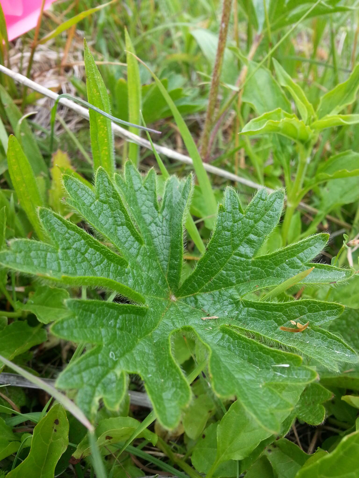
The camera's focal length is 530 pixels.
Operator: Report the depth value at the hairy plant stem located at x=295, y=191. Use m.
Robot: Approximately 0.203 m.
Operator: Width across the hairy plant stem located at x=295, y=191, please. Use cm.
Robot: Looks like 0.4 cm.
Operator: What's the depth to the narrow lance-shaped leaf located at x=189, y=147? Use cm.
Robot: Close to 18.7 cm.
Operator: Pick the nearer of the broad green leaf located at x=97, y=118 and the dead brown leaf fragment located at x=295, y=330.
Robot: Should be the dead brown leaf fragment.
